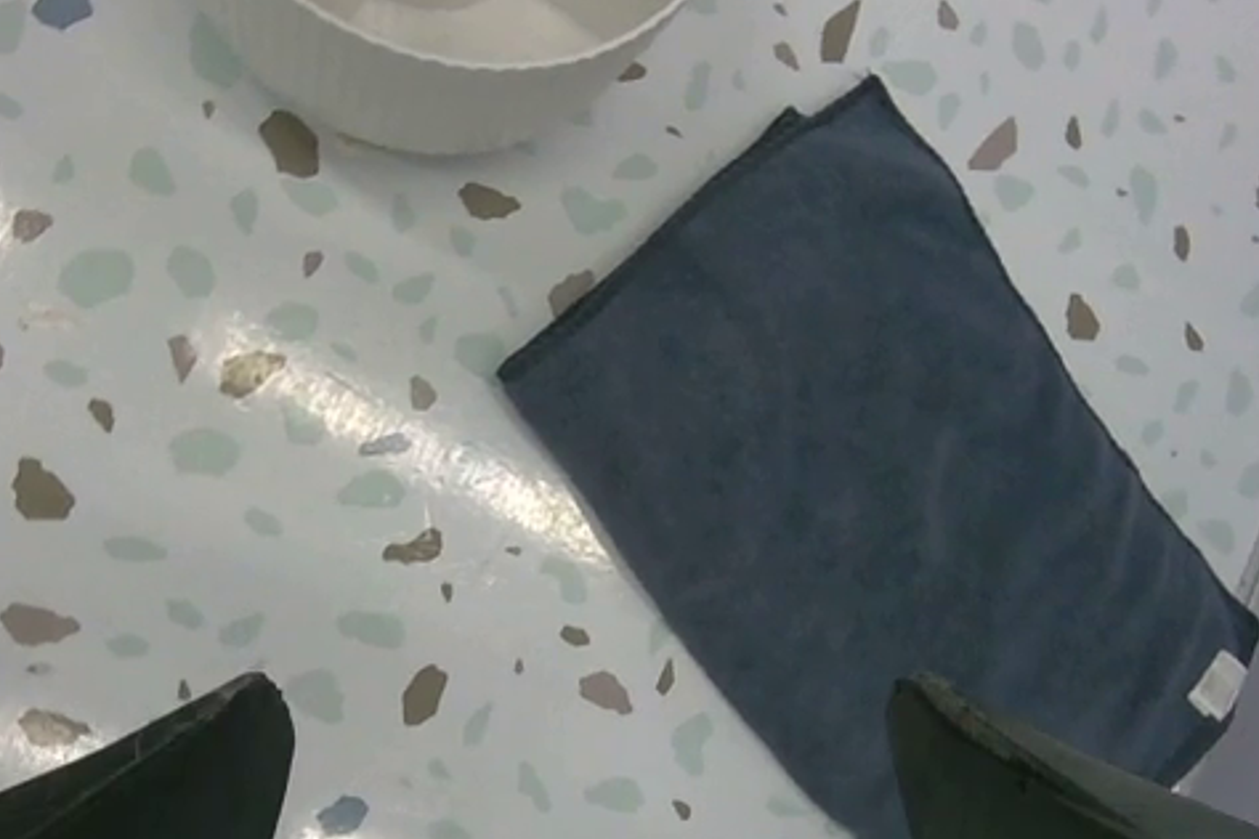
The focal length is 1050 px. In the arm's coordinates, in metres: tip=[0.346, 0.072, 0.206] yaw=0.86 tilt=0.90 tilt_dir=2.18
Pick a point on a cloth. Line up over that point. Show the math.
Cloth: at (893, 463)
Going straight down, the gripper lands at: (412, 607)
Gap right in the image ≈ 0.169 m
Gap up in the image ≈ 0.048 m
Image right, in the arm's axes = (cos(yaw), sin(yaw)) = (cos(0.86), sin(0.86)) = (0.652, 0.758)
Image up, in the arm's axes = (-sin(yaw), cos(yaw)) = (-0.758, 0.652)
Move = gap right × image right + gap up × image up = 0.169 × (0.652, 0.758) + 0.048 × (-0.758, 0.652) = (0.074, 0.159) m
New position = tip + move = (0.346, 0.072) + (0.074, 0.159) = (0.420, 0.231) m
Distance to move = √(0.074² + 0.159²) = 0.175 m
Lined up before the move (within 0.02 m)? 0.175 ≥ 0.02, so no
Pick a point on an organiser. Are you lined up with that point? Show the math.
Organiser: at (420, 107)
Going straight down, the gripper lands at: (412, 607)
Gap right in the image ≈ -0.005 m
Gap up in the image ≈ 0.132 m
Image right, in the arm's axes = (cos(yaw), sin(yaw)) = (cos(0.86), sin(0.86)) = (0.652, 0.758)
Image up, in the arm's axes = (-sin(yaw), cos(yaw)) = (-0.758, 0.652)
Move = gap right × image right + gap up × image up = -0.005 × (0.652, 0.758) + 0.132 × (-0.758, 0.652) = (-0.103, 0.082) m
New position = tip + move = (0.346, 0.072) + (-0.103, 0.082) = (0.243, 0.154) m
Distance to move = √((-0.103)² + 0.082²) = 0.132 m
Lined up (within 0.02 m)? 0.132 ≥ 0.02, so no
